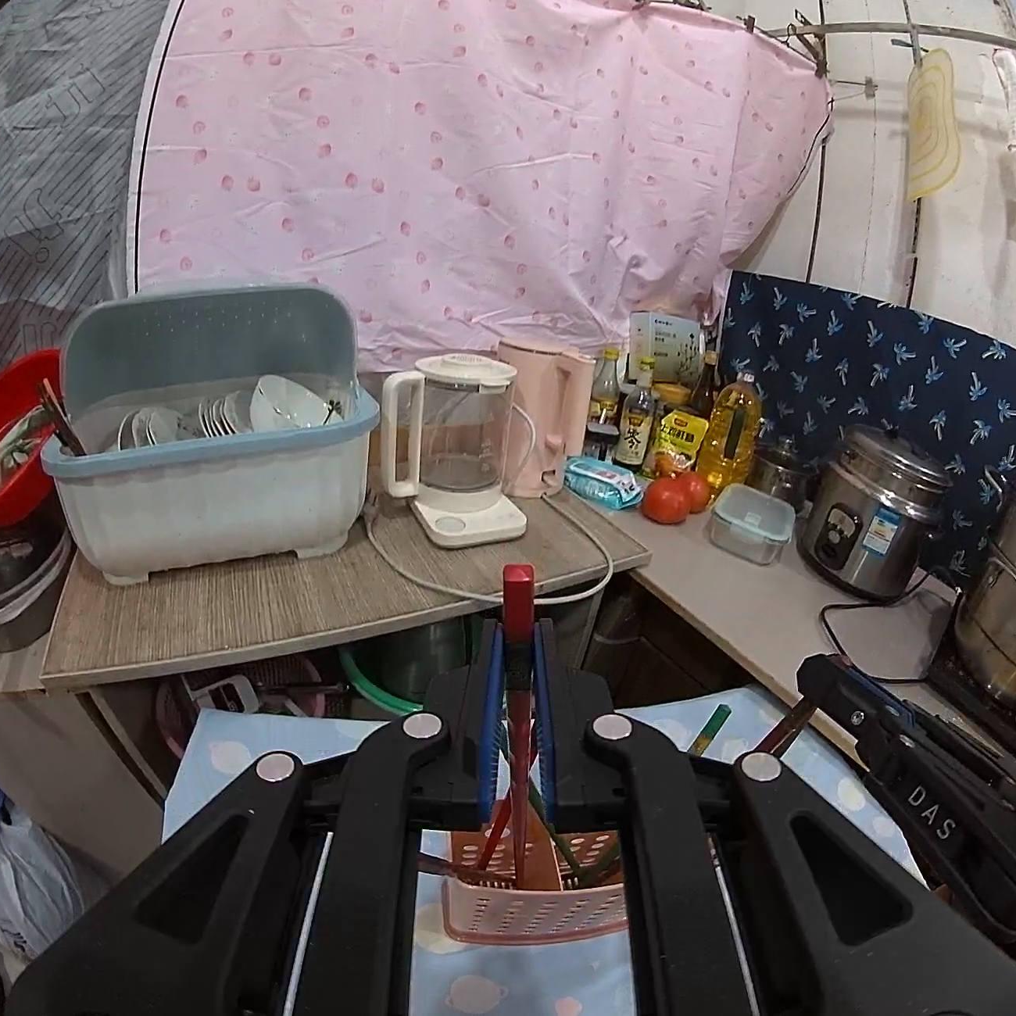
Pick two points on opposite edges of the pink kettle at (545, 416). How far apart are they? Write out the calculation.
Real size ≈ 24.3 cm
Edge pixels: (545, 342), (545, 493)
Size in the image = 493 − 342 = 151 px
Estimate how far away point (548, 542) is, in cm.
66.9
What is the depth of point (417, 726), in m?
0.077
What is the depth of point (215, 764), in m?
0.333
